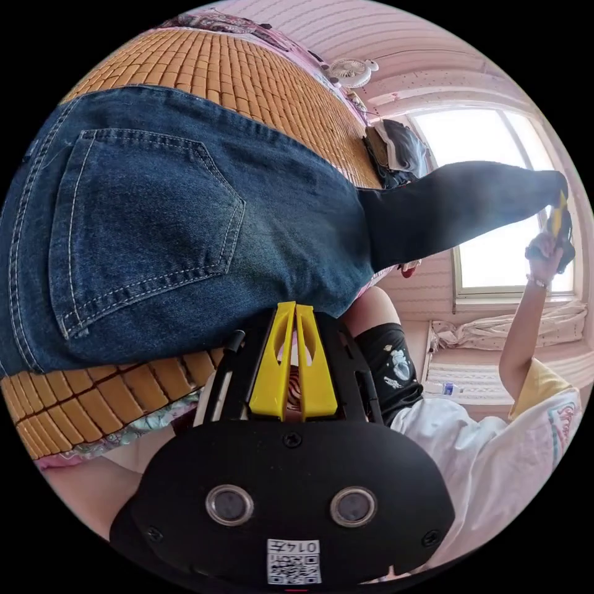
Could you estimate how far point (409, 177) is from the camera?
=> approximately 0.535 m
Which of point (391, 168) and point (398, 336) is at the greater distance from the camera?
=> point (391, 168)
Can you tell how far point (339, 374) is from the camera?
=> approximately 0.073 m
